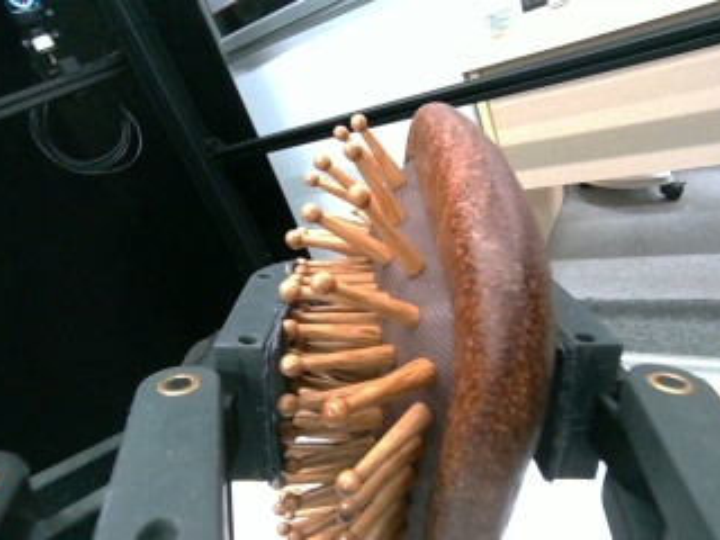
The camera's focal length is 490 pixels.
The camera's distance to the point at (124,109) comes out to 1.3 metres.
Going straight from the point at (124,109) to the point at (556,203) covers 1.4 metres.
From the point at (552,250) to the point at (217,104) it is 1.1 metres.
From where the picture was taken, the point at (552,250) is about 1.6 metres away.
